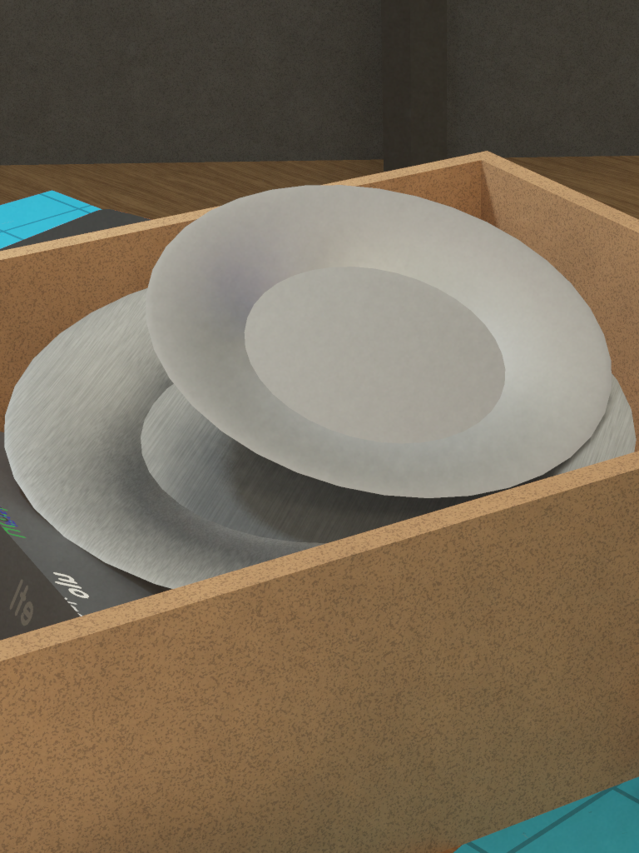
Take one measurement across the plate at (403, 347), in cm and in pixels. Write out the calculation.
Actual span ~ 17.9 cm
Endpoints: (149, 280), (607, 402)
Apparent span = sqrt((607 - 149)**2 + (402 - 280)**2) = 474 px
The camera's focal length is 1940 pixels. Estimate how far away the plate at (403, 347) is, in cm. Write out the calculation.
Depth = focal length * actual span / apparent span = 1940 * 17.9 / 474 = 73.3 cm
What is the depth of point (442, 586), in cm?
58.8
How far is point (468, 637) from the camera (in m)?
0.601
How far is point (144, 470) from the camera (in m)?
0.708
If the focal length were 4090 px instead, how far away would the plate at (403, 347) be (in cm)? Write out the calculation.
Depth = focal length * actual span / apparent span = 4090 * 17.9 / 474 = 154.5 cm
